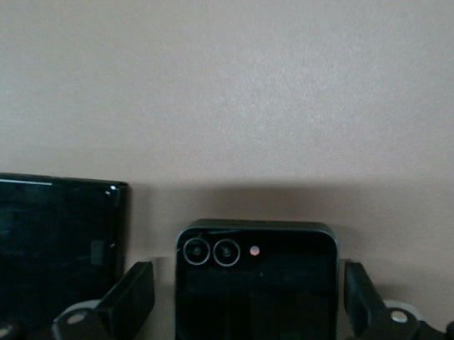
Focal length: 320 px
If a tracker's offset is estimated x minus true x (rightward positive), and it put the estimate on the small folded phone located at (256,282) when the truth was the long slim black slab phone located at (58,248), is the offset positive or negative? Positive.
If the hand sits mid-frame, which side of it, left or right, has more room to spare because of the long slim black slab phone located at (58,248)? Right.
